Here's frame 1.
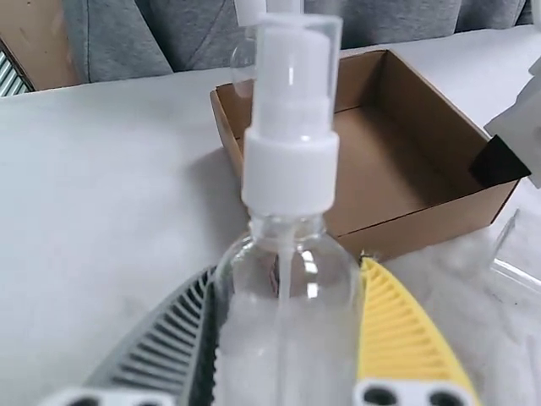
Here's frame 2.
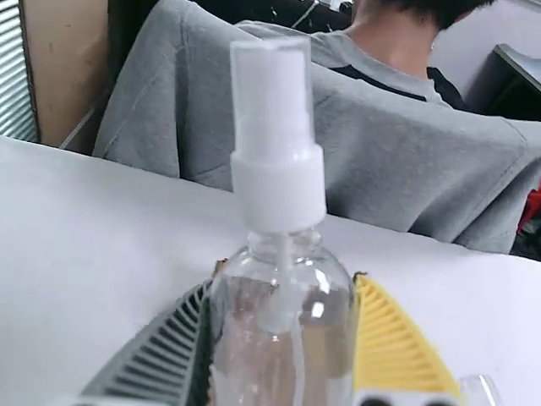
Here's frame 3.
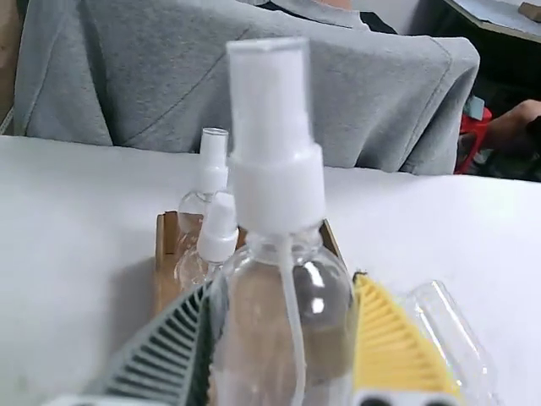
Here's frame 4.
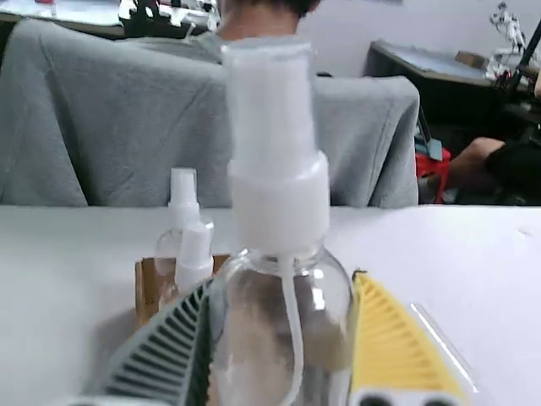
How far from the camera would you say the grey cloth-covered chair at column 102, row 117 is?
~37.7 cm.

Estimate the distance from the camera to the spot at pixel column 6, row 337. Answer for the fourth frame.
~30.7 cm.

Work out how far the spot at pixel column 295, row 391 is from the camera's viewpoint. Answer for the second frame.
~9.6 cm.

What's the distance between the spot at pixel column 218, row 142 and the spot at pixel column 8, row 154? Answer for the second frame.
~23.6 cm.

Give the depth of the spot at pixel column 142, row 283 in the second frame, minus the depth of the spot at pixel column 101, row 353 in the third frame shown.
6.8 cm.

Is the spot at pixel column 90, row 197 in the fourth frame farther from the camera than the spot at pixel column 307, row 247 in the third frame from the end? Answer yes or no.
Yes.

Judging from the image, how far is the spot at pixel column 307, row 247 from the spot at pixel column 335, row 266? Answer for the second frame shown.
~1.1 cm.

